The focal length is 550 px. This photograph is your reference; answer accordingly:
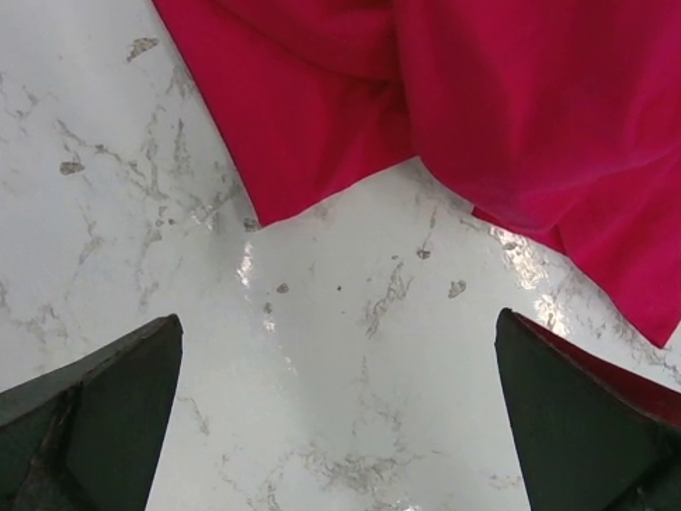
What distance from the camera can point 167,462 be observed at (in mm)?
278

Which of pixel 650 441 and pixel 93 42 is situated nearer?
pixel 650 441

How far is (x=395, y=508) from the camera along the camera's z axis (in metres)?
0.296

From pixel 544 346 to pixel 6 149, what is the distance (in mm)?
238

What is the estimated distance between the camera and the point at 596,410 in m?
0.091

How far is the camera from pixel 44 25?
23.3cm

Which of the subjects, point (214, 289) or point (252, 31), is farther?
point (214, 289)

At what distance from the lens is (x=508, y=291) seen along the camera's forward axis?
27.7 cm

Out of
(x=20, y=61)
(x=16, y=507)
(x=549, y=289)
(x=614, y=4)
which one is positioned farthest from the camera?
(x=549, y=289)

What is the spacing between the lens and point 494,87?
0.198 m

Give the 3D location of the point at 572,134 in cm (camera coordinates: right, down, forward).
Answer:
(8.3, -4.3, 19.5)

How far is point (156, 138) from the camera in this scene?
0.810 ft

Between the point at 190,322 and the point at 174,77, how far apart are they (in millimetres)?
113

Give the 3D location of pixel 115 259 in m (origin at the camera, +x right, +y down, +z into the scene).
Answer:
(-0.104, 0.002, 0.256)

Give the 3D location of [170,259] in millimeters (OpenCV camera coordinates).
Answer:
(-80, 2, 258)

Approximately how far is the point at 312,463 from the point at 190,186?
0.506 ft

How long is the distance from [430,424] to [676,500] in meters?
0.226

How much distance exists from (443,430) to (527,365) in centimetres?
17.9

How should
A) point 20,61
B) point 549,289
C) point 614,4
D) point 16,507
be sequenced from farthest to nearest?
point 549,289 → point 20,61 → point 614,4 → point 16,507

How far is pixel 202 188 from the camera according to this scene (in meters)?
0.253

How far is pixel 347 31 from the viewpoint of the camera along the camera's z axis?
0.222 m

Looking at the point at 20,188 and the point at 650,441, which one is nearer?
the point at 650,441

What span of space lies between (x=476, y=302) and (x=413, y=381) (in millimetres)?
52
